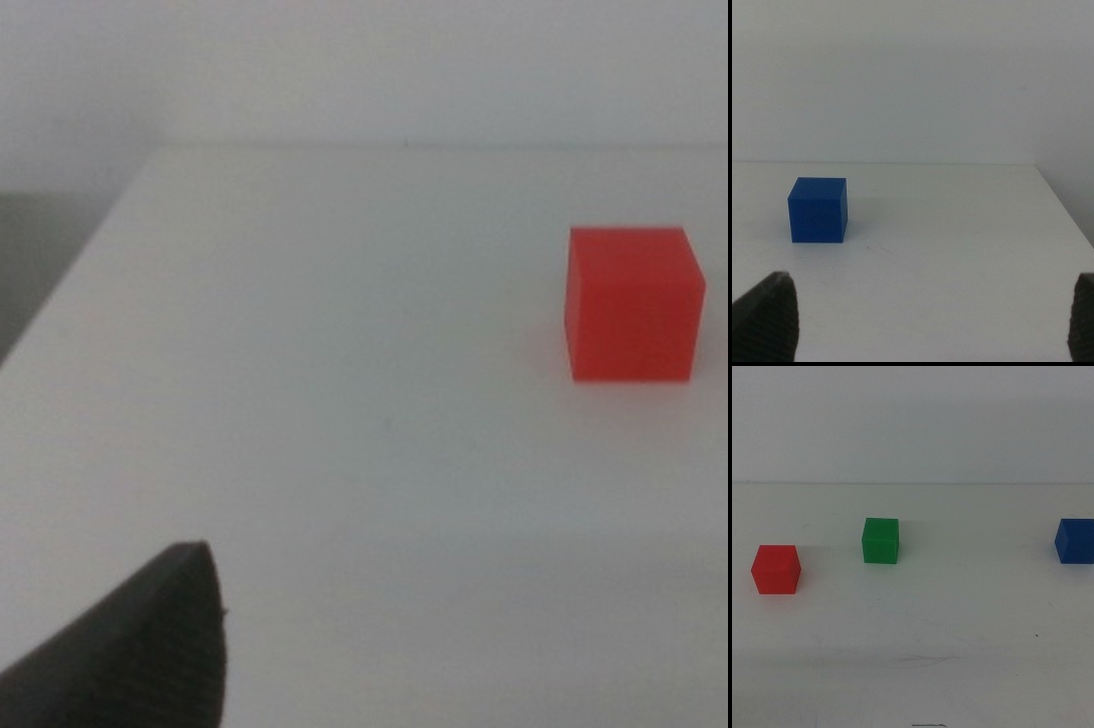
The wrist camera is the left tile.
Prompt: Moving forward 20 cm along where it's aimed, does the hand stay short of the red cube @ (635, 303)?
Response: Yes

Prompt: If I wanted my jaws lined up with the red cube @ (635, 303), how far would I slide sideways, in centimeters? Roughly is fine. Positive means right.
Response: +6

